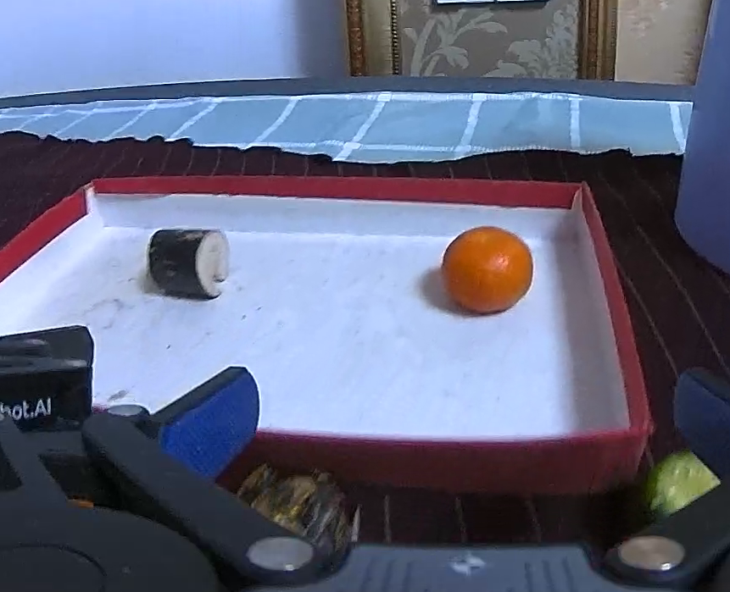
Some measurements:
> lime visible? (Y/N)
Y
